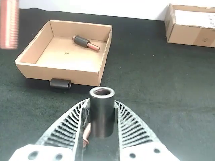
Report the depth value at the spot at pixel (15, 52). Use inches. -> 15.1 in, roughly.
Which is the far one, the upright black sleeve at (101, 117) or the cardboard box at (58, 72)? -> The cardboard box is the farther one.
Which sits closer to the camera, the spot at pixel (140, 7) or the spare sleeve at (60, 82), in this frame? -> The spare sleeve at (60, 82), I think.
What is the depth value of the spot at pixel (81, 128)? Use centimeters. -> About 9.8 cm from the camera.
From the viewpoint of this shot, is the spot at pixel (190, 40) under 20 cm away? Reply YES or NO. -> NO
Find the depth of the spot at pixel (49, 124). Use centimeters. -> Roughly 25.5 cm from the viewpoint.
